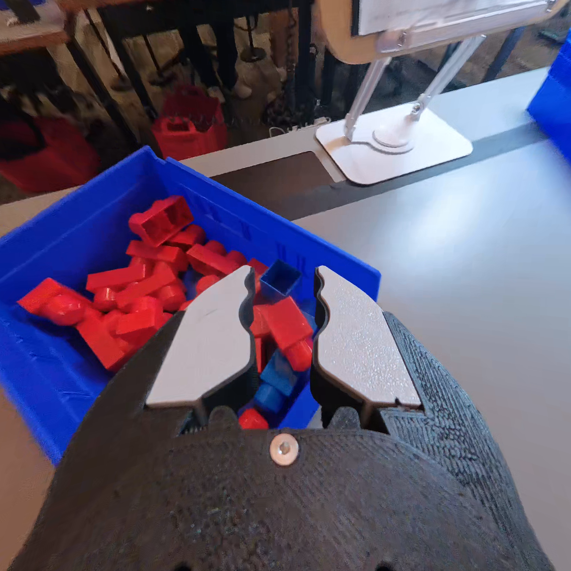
The blue bin at pixel 92,222 is how far from the camera?
(A) 25.0 centimetres (B) 11.6 centimetres (C) 54.1 centimetres
(A)
Quick one: depth of the spot at pixel 213,131?
(A) 134.2 centimetres (B) 79.0 centimetres (C) 227.8 centimetres (D) 46.6 centimetres
(A)
How far does the camera sit from the spot at pixel 2,266?
(A) 21.2 centimetres (B) 9.8 centimetres
(A)
Tell me how far it is between the spot at pixel 420,234 and the blue bin at pixel 92,222.
(A) 27.3 centimetres (B) 39.0 centimetres
(B)
Which is nearer to the camera, would you say: the spot at pixel 154,508 or the spot at pixel 530,93?
(A) the spot at pixel 154,508 (B) the spot at pixel 530,93
(A)
how far away is the spot at pixel 302,377 from the camera in this shot
(A) 22.5 centimetres (B) 13.5 centimetres (C) 37.3 centimetres
(A)
What's the camera depth reading for the spot at pixel 459,355?
(A) 11.4 centimetres (B) 24.9 centimetres
(B)
Tell me how far it is between the spot at pixel 459,355 and the spot at pixel 2,266.
(A) 44.2 centimetres (B) 71.4 centimetres
(A)
